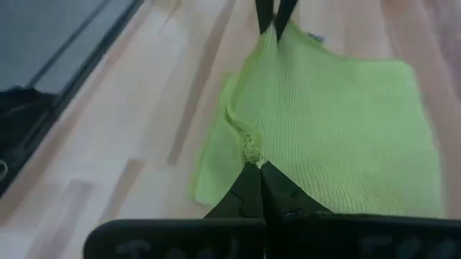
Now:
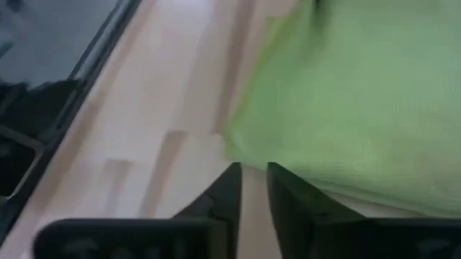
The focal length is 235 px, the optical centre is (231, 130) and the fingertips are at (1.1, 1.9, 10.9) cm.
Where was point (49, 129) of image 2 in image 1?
[15, 147]
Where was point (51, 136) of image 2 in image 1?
[17, 154]
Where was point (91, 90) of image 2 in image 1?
[63, 112]
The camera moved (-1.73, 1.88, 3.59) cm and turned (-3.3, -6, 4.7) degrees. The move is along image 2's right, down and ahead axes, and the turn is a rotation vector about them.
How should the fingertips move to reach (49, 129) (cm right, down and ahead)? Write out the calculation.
Match in image 1: (15, 147)
Lens distortion: small
With the camera's turn undone = (15, 147) rotated by (3.3, 6, -4.7) degrees = (59, 148)
Disparity in y = 148 − 129 = 19 px
Pixels from centre = 148 − 130 = 18 px
Depth = (focal length × move down − pixels from centre × move ahead) / disparity = (235 × 1.88 − 18 × 3.59) / 19 = (441.8 − 64.62) / 19 = 377.18 / 19 = 19.9 cm
Right of the camera ≈ -15.7 cm
Down from the camera ≈ -0.2 cm
Offset = (right, down, depth) − fingertips = (-15.7, -0.2, 19.9) − (1.1, 1.9, 10.9) = (-16.8, -2.1, 9.0) cm
Would the fingertips close on that exact spot? no
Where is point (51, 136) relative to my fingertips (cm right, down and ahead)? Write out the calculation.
Match in image 1: (17, 154)
Lens distortion: small
With the camera's turn undone = (17, 154) rotated by (3.3, 6, -4.7) degrees = (61, 154)
Disparity in y = 154 − 136 = 18 px
Pixels from centre = 154 − 130 = 24 px
Depth = (focal length × move down − pixels from centre × move ahead) / disparity = (235 × 1.88 − 24 × 3.59) / 18 = (441.8 − 86.16) / 18 = 355.64 / 18 = 19.8 cm
Right of the camera ≈ -15.4 cm
Down from the camera ≈ 0.5 cm
Offset = (right, down, depth) − fingertips = (-15.4, 0.5, 19.8) − (1.1, 1.9, 10.9) = (-16.5, -1.4, 8.9) cm
Would the fingertips close on that exact spot? no
